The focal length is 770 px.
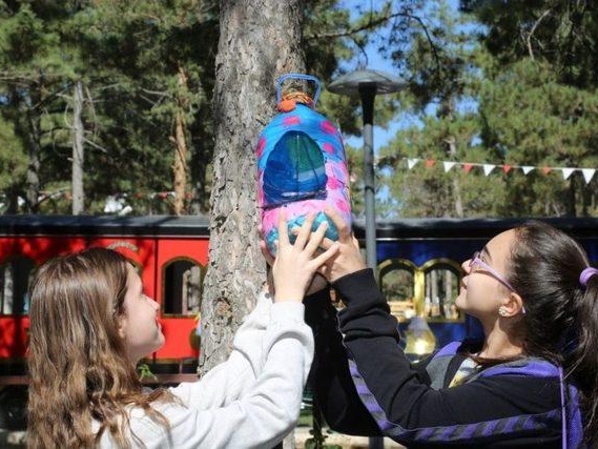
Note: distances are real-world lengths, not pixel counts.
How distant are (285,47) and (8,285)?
34.0 feet

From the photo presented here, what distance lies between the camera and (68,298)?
63.9 inches

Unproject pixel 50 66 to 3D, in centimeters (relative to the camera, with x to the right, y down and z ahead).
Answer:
(-481, -306, 1498)

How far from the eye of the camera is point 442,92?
44.4 ft

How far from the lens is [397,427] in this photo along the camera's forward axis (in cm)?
154

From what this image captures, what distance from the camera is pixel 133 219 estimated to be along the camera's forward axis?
1282 cm

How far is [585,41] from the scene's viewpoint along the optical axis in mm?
12871

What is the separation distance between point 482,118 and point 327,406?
28551 millimetres

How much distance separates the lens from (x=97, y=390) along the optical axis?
5.20 feet

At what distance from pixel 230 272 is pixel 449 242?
9686 mm

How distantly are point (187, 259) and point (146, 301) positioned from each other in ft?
36.4

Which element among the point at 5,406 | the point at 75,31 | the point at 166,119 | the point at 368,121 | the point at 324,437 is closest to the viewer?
the point at 324,437

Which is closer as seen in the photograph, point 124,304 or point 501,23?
point 124,304

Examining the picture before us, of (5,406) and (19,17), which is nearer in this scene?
(5,406)

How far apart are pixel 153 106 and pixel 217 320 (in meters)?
19.3

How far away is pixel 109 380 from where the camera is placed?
159cm

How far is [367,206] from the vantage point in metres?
7.14

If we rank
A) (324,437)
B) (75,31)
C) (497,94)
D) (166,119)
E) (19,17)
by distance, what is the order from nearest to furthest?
(324,437)
(19,17)
(75,31)
(166,119)
(497,94)

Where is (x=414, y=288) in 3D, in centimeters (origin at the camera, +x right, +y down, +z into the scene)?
(191, 106, 1282)

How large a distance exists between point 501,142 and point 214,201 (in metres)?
26.2

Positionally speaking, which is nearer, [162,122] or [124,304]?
[124,304]

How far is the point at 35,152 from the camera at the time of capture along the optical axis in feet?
63.1

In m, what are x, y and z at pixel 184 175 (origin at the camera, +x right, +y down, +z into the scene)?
(-3.20, -1.38, 21.61)
